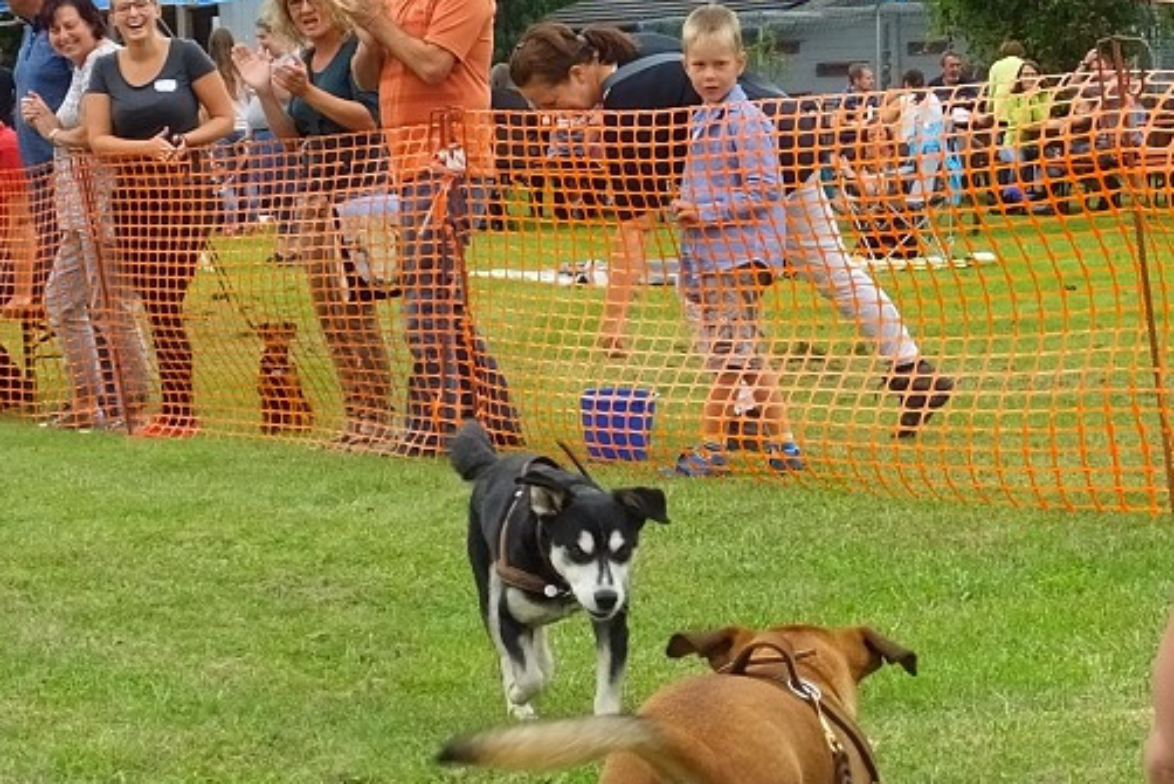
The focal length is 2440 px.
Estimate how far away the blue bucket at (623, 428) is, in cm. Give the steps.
Edges: (580, 420), (655, 420)
Physical size ≈ 28.4 cm
Size in the image = 655 - 580 = 75 px
Depth = focal length × physical size / size in the image = 2440 × 28.4 / 75 = 923.9 cm
